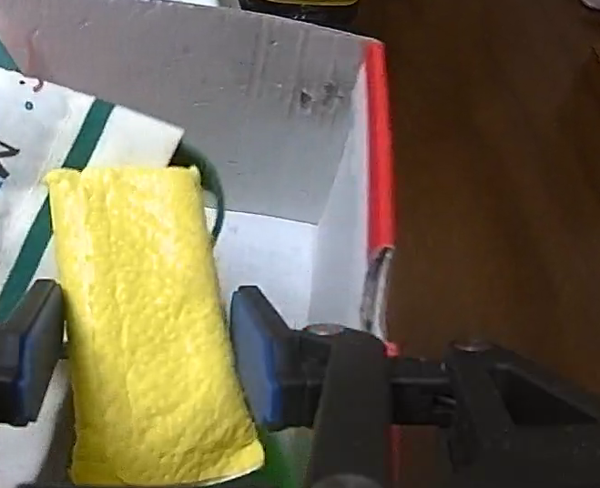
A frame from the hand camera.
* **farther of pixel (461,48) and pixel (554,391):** pixel (461,48)
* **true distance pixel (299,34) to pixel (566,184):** 131.1 cm
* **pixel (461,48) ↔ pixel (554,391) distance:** 163.3 cm
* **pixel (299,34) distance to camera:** 22.8 cm
